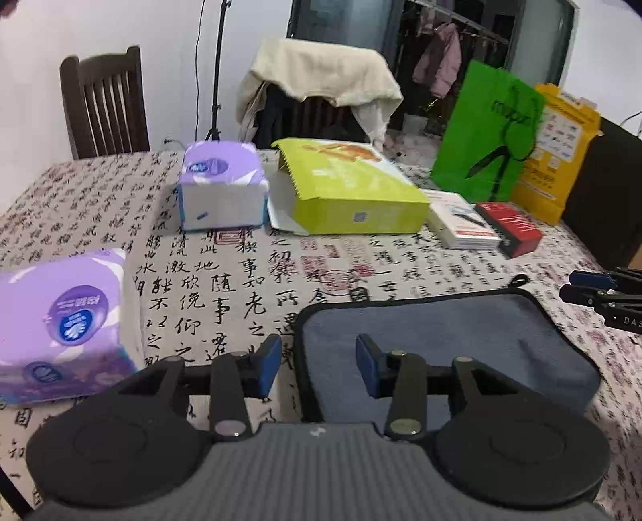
1. Is the point at column 181, row 304 or is the point at column 366, row 62 the farther one from the camera?
The point at column 366, row 62 is further.
2. Find the distance between the point at column 113, row 129 and the camera.
Somewhere near 64.5 centimeters.
3. Between the point at column 291, row 303 and the point at column 120, row 197, how far is it?
Somewhere around 30.3 centimeters.
